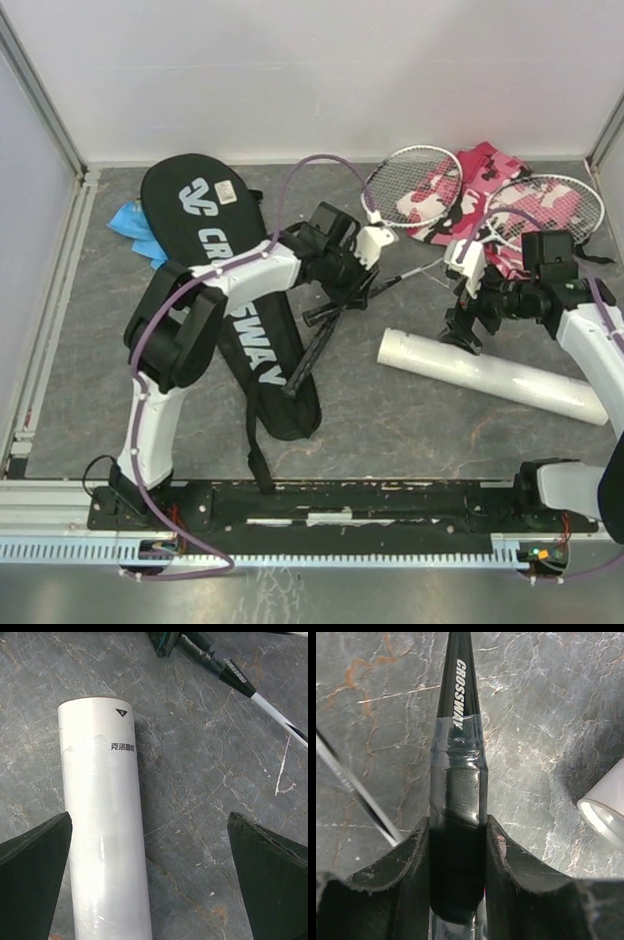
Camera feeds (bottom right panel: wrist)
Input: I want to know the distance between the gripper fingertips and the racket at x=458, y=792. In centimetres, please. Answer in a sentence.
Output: I'd put it at 3.8 cm.
